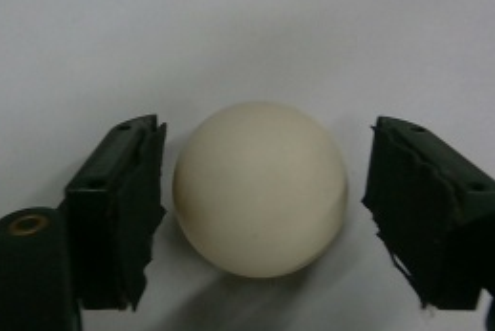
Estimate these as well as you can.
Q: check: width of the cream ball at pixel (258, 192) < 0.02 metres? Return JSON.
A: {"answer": false}
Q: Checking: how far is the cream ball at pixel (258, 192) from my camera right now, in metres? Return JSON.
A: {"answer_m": 0.080}
